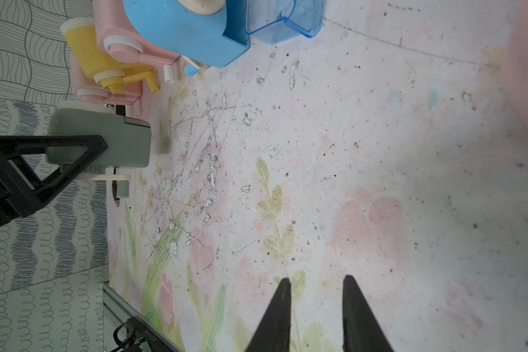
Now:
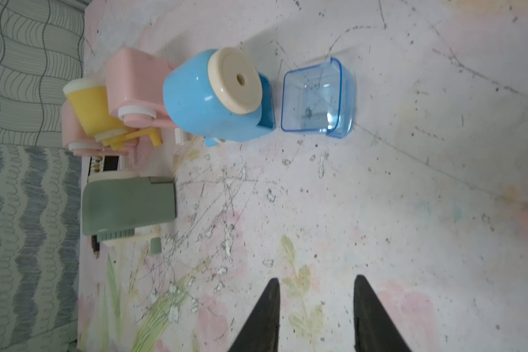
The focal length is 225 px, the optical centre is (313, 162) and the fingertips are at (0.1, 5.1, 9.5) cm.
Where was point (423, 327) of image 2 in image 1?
[391, 236]
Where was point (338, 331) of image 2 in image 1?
[307, 249]
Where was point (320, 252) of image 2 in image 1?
[291, 169]
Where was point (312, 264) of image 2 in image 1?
[284, 183]
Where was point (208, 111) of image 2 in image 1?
[165, 12]
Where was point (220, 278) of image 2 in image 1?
[207, 210]
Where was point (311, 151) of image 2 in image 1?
[282, 62]
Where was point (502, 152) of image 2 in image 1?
[490, 7]
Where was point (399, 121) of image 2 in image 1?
[371, 2]
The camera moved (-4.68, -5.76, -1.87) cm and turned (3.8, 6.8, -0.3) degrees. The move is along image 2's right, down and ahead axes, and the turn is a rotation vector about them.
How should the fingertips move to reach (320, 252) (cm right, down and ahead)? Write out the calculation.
In image 1: (291, 169)
Lens distortion: small, but non-square pixels can throw off triangulation
Depth by eye ~ 20.3 cm
Right of the camera ~ 0.6 cm
Down from the camera ~ 7.6 cm
Offset = (right, down, depth) - fingertips = (0.6, 7.6, 20.3) - (0.1, 5.1, 9.5) = (0.5, 2.5, 10.8) cm
Between the fingers? no
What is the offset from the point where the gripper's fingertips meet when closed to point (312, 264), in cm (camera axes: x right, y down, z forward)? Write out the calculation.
In image 1: (284, 183)
Lens distortion: small, but non-square pixels can throw off triangulation
Depth by eye ~ 20.6 cm
Right of the camera ~ -0.1 cm
Down from the camera ~ 8.7 cm
Offset = (right, down, depth) - fingertips = (-0.1, 8.7, 20.6) - (0.1, 5.1, 9.5) = (-0.2, 3.6, 11.1) cm
Between the fingers? no
